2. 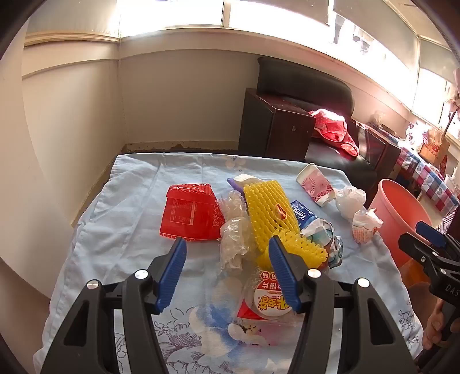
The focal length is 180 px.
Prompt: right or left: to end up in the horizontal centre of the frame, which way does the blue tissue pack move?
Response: left

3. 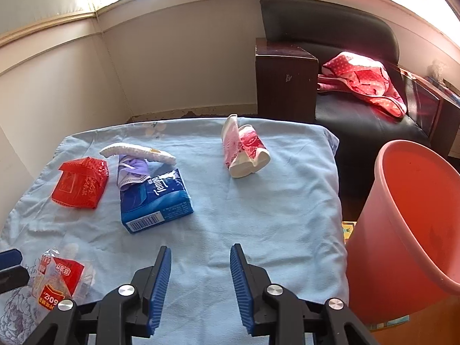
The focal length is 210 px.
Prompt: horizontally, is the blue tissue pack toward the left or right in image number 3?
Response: left

